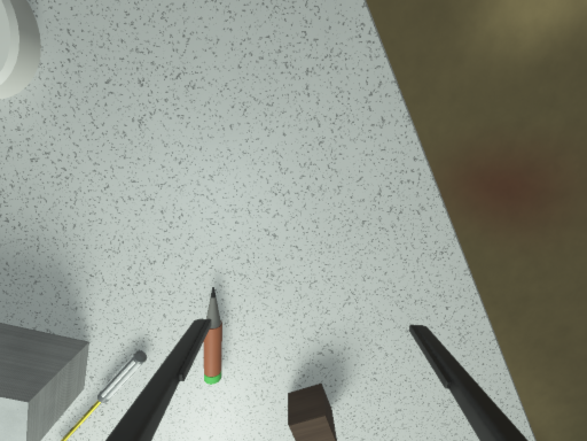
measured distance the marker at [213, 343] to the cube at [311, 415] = 11 cm
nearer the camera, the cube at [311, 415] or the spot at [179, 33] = the spot at [179, 33]
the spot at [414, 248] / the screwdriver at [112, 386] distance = 30 cm
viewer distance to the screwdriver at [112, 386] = 27 cm
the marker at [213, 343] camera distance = 25 cm
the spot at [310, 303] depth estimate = 26 cm
